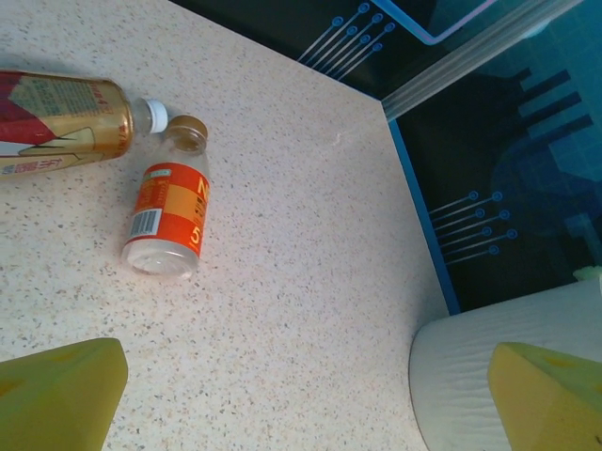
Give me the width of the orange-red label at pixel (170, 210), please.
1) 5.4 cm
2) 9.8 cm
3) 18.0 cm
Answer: 1
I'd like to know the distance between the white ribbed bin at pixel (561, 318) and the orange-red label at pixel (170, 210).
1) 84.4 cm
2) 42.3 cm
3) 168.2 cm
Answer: 2
